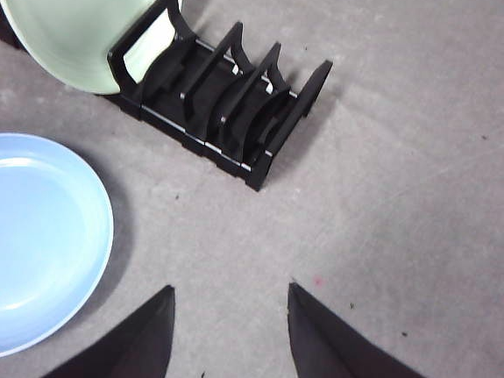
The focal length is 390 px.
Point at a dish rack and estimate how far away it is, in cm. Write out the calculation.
Pixel: (232, 110)
Edge pixels: (129, 28), (294, 126)
Size in the image = sqrt((294 - 129)^2 + (126 - 28)^2) = 192 px
Real size ≈ 17.6 cm
Depth = focal length * real size / size in the image = 390 * 17.6 / 192 = 35.8 cm
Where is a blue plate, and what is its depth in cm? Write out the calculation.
Pixel: (27, 222)
Edge pixels: (28, 135), (28, 346)
Size in the image = 346 - 135 = 211 px
Real size ≈ 19.1 cm
Depth = focal length * real size / size in the image = 390 * 19.1 / 211 = 35.3 cm
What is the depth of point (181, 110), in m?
0.401
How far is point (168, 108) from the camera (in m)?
0.401
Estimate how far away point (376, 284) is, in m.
0.377
